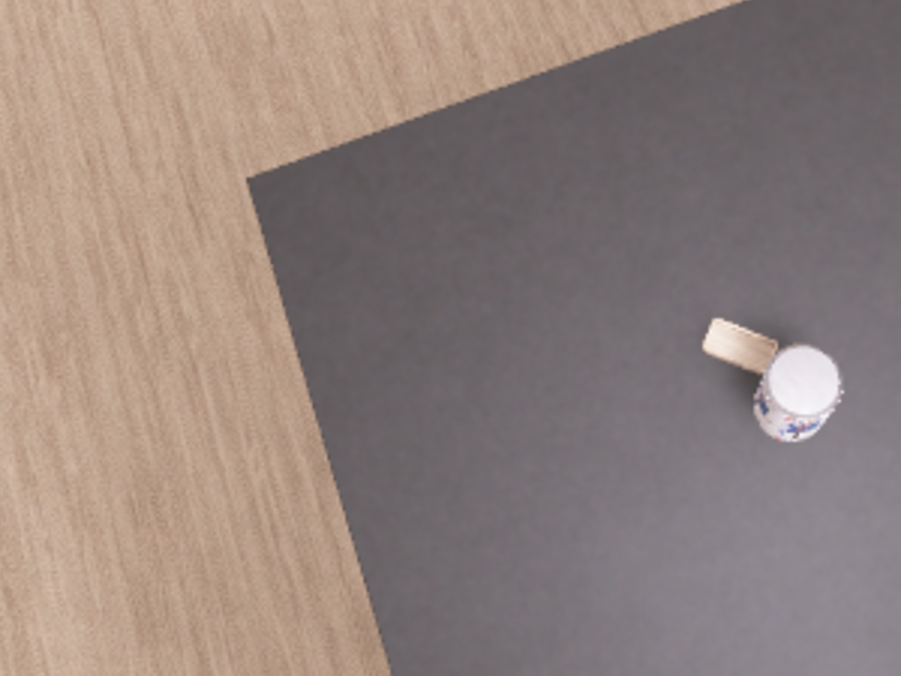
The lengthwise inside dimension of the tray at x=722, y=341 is 6.0 cm.
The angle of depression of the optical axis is 73 deg.
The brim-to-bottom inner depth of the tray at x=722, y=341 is 0.8 cm.
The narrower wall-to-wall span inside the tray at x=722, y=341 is 2.8 cm.
